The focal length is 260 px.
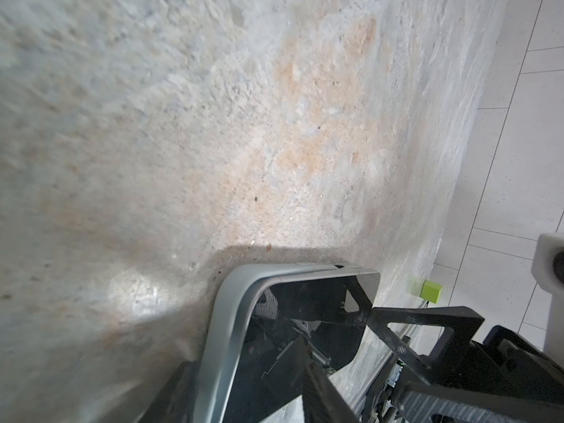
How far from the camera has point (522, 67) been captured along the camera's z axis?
1.964ft

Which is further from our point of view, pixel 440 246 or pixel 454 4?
pixel 440 246

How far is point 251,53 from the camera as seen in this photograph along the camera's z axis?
0.09 m

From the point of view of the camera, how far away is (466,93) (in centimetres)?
43.9

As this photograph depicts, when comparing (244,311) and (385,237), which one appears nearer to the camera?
(244,311)

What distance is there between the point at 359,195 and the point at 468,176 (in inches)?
23.02

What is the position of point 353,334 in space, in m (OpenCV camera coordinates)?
(0.051, 0.084, 0.193)

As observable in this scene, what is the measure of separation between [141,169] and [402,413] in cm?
16.5

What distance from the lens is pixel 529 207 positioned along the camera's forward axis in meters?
0.60

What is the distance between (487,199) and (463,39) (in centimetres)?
41.2

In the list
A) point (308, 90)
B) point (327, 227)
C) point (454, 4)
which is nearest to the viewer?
point (308, 90)

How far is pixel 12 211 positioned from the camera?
0.155ft

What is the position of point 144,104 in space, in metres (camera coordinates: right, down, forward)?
(-0.036, -0.026, 0.065)

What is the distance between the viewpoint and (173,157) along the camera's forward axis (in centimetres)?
7.4

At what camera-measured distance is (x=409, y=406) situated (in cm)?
13.8

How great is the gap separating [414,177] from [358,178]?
0.15m

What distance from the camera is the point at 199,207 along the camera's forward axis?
0.08 metres

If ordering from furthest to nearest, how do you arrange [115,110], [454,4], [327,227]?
[454,4], [327,227], [115,110]

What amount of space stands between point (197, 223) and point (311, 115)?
7.4 cm

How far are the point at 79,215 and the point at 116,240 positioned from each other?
0.01 m

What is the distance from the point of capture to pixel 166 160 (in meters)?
0.07

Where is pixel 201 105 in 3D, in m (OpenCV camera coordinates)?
(-0.025, -0.030, 0.078)

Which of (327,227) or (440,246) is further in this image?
(440,246)
